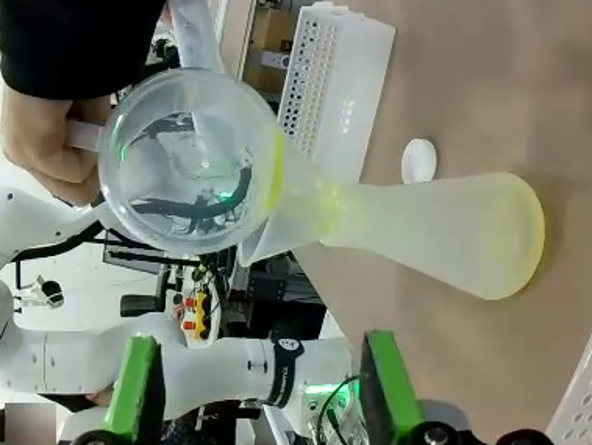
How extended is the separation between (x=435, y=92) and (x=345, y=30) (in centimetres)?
14.9

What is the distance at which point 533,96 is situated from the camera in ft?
1.456

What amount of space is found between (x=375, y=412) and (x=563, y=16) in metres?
0.409

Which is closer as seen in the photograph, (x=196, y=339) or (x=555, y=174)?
(x=555, y=174)

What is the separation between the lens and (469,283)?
1.388ft

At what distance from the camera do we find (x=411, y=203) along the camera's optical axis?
0.397m

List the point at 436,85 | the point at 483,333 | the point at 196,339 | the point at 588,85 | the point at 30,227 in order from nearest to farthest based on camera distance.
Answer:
the point at 588,85 → the point at 483,333 → the point at 436,85 → the point at 30,227 → the point at 196,339

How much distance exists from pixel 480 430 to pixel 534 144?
9.63 inches

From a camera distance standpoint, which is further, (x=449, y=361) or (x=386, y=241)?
(x=449, y=361)

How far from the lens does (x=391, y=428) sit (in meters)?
0.109

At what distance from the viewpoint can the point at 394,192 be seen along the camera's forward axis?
398 millimetres

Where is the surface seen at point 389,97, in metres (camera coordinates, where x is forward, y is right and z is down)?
(0.701, 0.121, -0.158)

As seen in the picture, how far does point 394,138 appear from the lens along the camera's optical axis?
67.6 cm

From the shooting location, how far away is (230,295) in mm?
2293

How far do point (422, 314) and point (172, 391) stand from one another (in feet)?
1.551

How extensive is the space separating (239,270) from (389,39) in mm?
1537

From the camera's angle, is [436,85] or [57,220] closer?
[436,85]

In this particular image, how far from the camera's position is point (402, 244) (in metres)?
0.399

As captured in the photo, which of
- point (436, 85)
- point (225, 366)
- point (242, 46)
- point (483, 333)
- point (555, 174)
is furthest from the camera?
point (242, 46)

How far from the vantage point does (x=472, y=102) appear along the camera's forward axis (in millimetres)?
530

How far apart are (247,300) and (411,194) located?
187.3 centimetres

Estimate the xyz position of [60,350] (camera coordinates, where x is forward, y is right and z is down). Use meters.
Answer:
(0.846, -0.380, 0.211)

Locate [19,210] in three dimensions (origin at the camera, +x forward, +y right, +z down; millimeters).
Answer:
(768, -408, -18)
